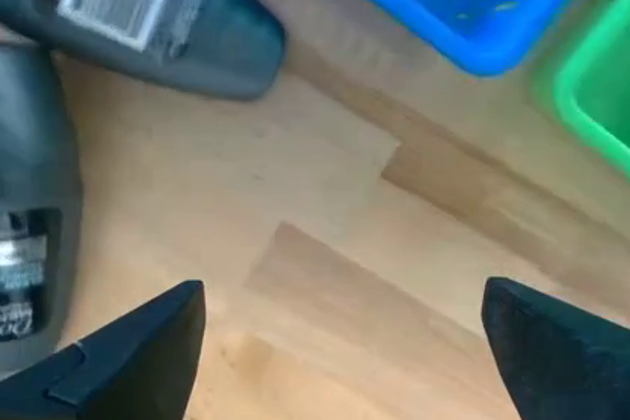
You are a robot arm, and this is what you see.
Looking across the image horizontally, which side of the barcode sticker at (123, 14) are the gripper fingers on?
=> right
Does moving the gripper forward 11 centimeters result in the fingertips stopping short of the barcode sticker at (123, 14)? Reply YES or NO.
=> NO
